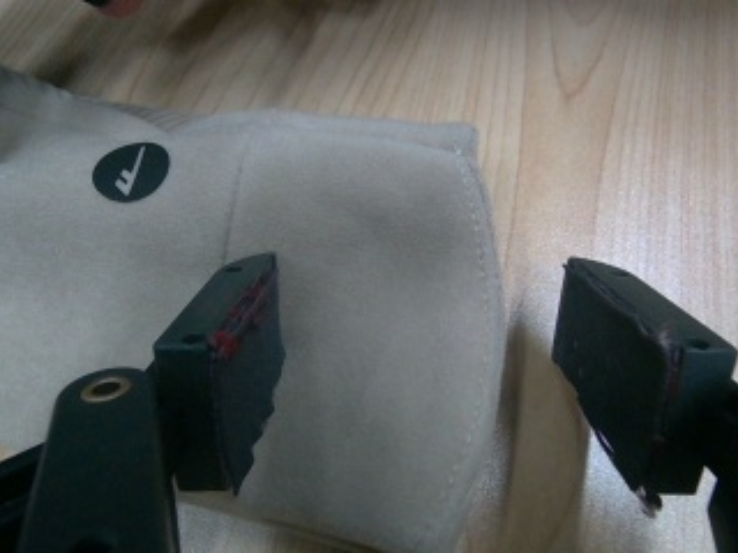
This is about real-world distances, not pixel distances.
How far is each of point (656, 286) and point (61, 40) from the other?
19.4cm

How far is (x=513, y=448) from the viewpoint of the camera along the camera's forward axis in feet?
0.331

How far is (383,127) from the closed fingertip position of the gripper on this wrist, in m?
0.046

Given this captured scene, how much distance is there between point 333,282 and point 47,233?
60 millimetres

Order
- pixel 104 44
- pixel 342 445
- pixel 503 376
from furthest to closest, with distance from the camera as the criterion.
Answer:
1. pixel 104 44
2. pixel 503 376
3. pixel 342 445

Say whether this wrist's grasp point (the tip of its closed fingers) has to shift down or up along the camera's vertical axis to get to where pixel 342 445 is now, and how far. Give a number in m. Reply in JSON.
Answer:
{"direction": "down", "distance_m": 0.021}

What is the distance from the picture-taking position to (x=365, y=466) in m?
0.082

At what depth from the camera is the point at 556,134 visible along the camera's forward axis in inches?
5.31

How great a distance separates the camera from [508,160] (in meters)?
0.132

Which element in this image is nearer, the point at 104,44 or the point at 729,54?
the point at 729,54

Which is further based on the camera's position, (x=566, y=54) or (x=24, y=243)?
(x=566, y=54)

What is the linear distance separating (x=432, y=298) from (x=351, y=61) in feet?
0.310

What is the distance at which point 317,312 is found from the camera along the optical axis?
9.1 cm

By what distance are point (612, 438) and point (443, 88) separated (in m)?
0.105

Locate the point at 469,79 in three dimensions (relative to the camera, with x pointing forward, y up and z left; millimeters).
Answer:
(146, 58, -29)

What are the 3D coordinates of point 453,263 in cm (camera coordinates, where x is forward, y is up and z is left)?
(9.2, 0.2, -1.6)

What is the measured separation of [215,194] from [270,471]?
0.174 ft

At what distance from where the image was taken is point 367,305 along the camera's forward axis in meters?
0.091

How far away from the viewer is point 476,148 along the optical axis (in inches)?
5.16

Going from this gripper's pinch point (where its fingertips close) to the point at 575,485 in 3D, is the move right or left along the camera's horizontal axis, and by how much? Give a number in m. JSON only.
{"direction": "right", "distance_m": 0.030}

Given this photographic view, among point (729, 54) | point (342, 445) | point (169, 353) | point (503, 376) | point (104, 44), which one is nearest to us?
point (169, 353)

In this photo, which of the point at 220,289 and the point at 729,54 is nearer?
the point at 220,289

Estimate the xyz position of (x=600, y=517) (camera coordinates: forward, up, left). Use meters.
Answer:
(0.094, -0.046, -0.044)

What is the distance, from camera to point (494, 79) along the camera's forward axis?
0.476 feet

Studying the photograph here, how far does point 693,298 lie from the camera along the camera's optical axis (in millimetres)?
112

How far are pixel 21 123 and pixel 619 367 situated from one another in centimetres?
14.4

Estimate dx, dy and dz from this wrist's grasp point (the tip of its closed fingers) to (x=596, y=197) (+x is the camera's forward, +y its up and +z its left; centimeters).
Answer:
(1.2, 2.8, -4.7)
